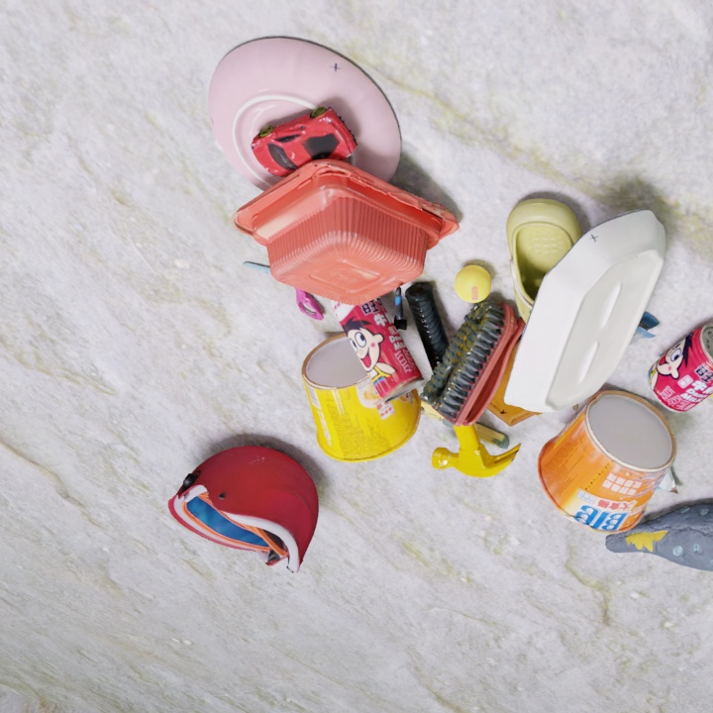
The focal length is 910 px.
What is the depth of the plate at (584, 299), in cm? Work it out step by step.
Edge pixels: (630, 212), (546, 412)
Real size parallel to the image plane ≈ 21.8 cm
Size in pixels = √((630 − 546)² + (412 − 212)²) = 217 px
Distance from the camera = focal length × real size / size in pixels = 910 × 21.8 / 217 = 91.4 cm
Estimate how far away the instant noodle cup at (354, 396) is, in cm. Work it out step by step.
Edge pixels: (342, 333), (342, 461)
Real size parallel to the image plane ≈ 15.6 cm
Size in pixels = 461 − 333 = 128 px
Distance from the camera = focal length × real size / size in pixels = 910 × 15.6 / 128 = 110.9 cm
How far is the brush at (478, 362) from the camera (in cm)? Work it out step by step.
Edge pixels: (509, 303), (442, 417)
Real size parallel to the image plane ≈ 14.9 cm
Size in pixels = √((509 − 442)² + (417 − 303)²) = 132 px
Distance from the camera = focal length × real size / size in pixels = 910 × 14.9 / 132 = 102.7 cm
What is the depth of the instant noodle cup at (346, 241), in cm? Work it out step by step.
Edge pixels: (249, 201), (417, 277)
Real size parallel to the image plane ≈ 18.4 cm
Size in pixels = √((417 − 249)² + (277 − 201)²) = 184 px
Distance from the camera = focal length × real size / size in pixels = 910 × 18.4 / 184 = 91.0 cm
